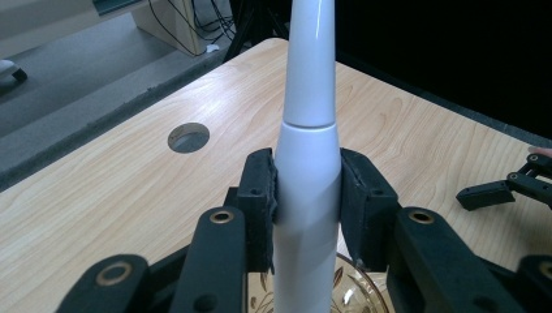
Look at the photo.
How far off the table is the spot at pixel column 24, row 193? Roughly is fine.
0 inches
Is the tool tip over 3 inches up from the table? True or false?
true
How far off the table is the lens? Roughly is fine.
10 inches
